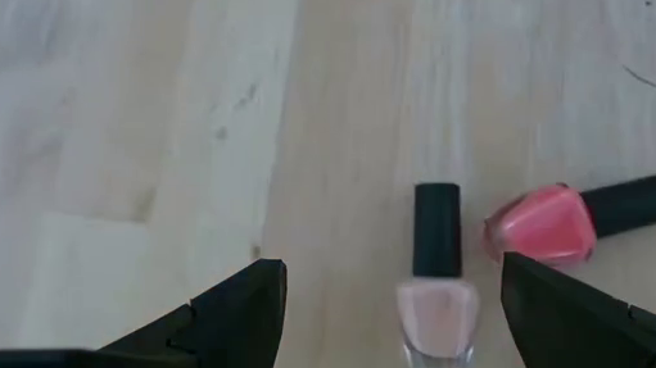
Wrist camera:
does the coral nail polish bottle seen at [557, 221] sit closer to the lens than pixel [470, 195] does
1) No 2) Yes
2
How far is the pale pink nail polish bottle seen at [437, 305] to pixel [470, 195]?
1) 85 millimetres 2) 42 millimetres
2
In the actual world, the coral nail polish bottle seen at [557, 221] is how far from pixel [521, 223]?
10 millimetres
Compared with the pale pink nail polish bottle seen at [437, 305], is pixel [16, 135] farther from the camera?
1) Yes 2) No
1
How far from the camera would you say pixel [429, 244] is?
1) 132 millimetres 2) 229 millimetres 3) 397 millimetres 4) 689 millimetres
1
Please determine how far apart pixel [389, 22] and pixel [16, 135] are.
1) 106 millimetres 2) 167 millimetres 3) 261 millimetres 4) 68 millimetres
2
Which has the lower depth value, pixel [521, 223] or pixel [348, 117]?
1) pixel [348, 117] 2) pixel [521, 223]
2
